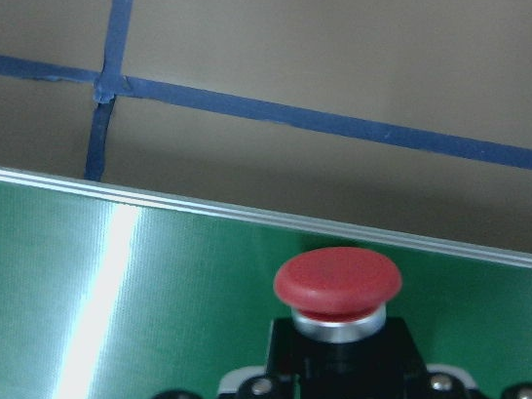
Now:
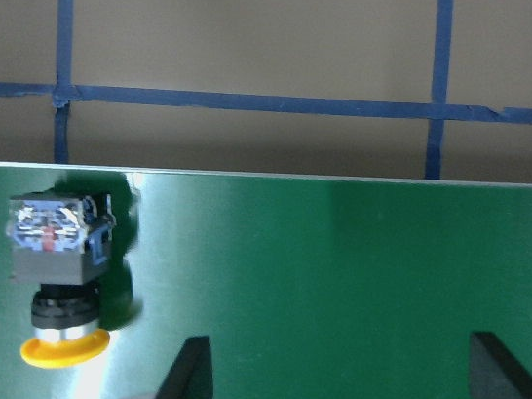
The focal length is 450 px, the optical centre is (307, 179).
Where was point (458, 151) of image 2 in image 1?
out of view
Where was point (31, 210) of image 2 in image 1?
moved
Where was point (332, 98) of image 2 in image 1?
[452, 134]
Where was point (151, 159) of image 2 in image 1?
[212, 182]
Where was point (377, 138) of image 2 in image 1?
[501, 191]
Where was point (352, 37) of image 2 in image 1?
[488, 60]
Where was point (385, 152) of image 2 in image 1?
[508, 210]
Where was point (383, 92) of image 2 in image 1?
[517, 134]
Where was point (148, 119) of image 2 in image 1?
[214, 131]
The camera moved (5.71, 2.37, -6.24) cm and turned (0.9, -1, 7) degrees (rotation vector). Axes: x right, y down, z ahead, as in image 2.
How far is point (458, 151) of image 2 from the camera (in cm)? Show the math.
In image 1: out of view, so can't triangulate
Depth by eye: about 28.7 cm
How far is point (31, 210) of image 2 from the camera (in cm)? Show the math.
In image 1: it moved, so can't triangulate
Depth by eye: about 20.8 cm
